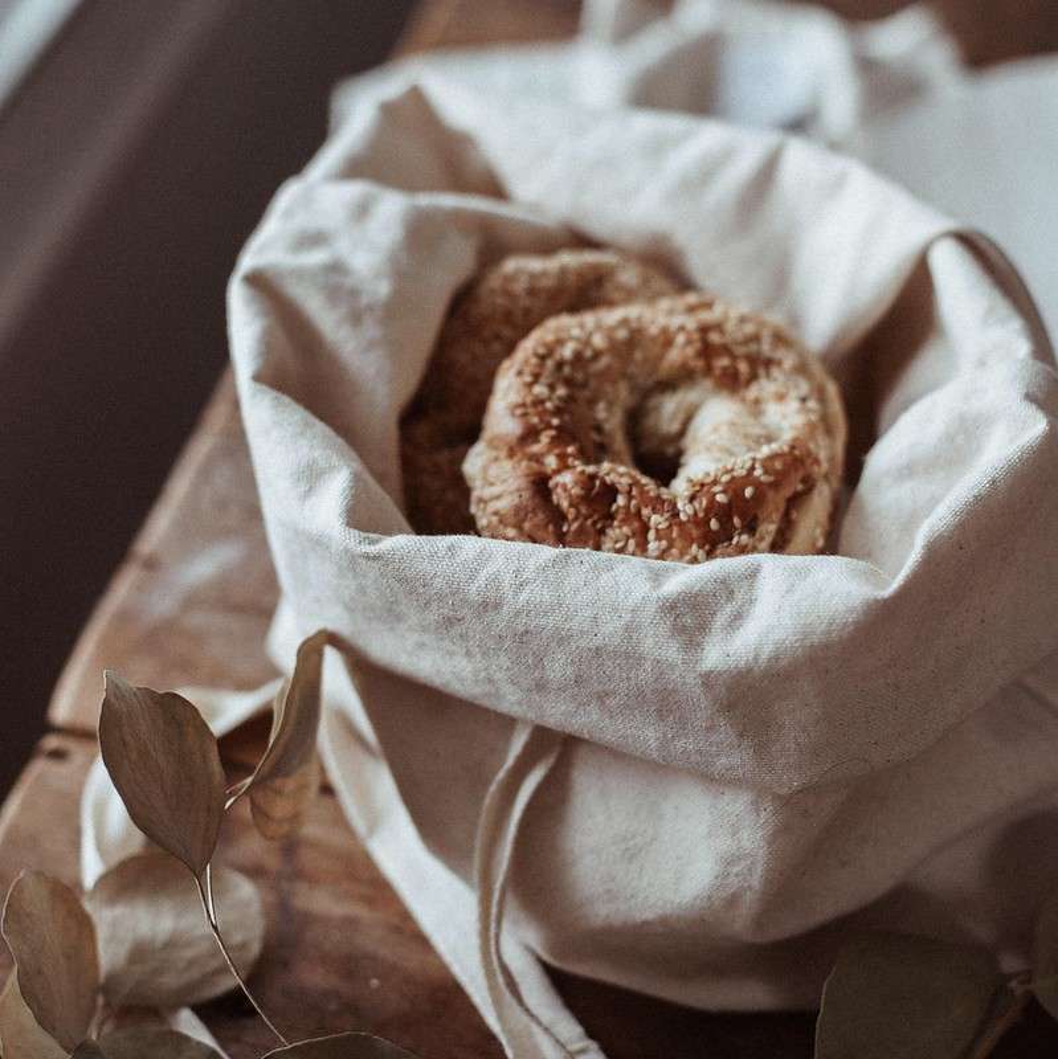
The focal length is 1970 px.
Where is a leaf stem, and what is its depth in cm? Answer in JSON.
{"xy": [224, 948], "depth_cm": 48.5}
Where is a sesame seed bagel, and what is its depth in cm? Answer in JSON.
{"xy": [660, 434], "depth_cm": 56.9}
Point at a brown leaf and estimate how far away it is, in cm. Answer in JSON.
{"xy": [163, 768], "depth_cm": 48.9}
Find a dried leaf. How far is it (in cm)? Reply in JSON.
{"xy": [290, 749], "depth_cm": 51.8}
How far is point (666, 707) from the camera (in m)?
0.480
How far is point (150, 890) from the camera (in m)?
0.548
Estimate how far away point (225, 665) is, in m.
0.642
